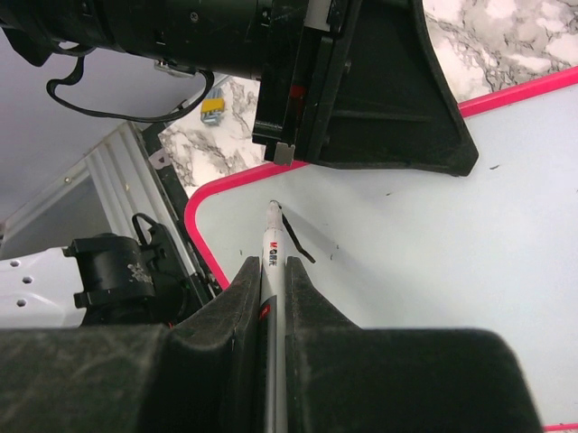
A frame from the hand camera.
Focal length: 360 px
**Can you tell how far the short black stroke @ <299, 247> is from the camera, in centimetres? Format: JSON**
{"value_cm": 18.9}

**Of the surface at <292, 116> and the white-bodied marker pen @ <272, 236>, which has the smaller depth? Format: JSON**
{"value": "surface at <292, 116>"}

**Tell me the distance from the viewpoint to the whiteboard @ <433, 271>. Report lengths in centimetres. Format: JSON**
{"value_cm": 18.8}

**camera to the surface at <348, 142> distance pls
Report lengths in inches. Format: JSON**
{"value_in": 5.7}

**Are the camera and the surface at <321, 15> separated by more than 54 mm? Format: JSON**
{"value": true}

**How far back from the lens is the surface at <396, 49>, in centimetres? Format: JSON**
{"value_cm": 12.7}

